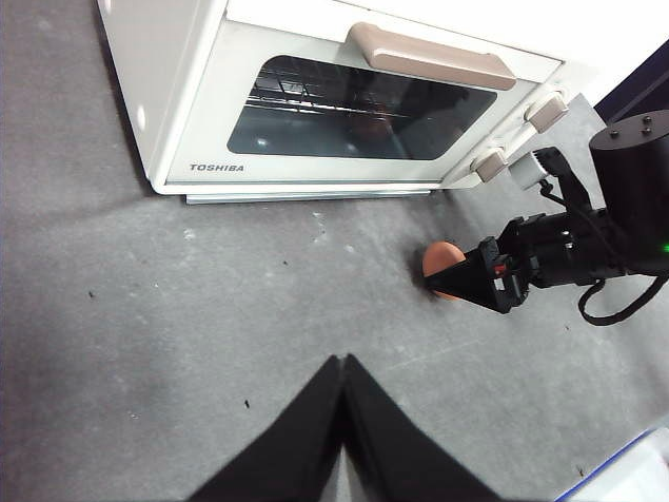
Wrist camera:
estimated depth of pixel column 65, row 123	0.378 m.
depth reading for pixel column 103, row 123	0.395 m.
nearer of pixel column 617, row 402 and pixel column 411, row 64	Pixel column 411, row 64.
